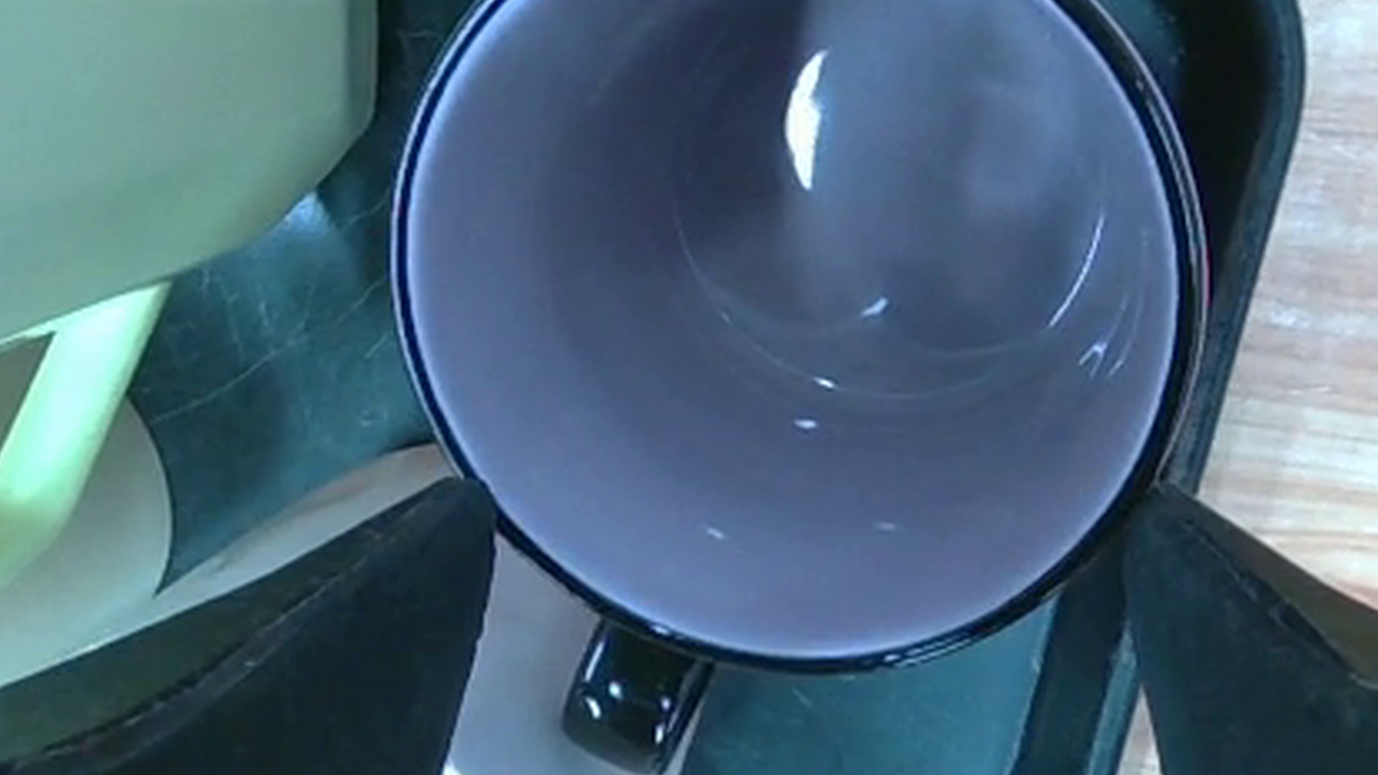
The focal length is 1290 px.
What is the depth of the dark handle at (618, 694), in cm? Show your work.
Actual size ≈ 1.7 cm
Endpoints: (574, 676), (690, 725)
Size in the image = sqrt((690 - 574)^2 + (725 - 676)^2) = 126 px
Depth = focal length * actual size / size in the image = 1290 * 1.7 / 126 = 17.4 cm
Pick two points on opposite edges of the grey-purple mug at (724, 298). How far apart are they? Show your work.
Actual size ≈ 8.7 cm
Endpoints: (436, 422), (1167, 109)
Size in the image = sqrt((1167 - 436)^2 + (422 - 109)^2) = 795 px
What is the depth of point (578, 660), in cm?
18.6
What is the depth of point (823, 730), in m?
0.252
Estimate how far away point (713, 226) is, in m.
0.203
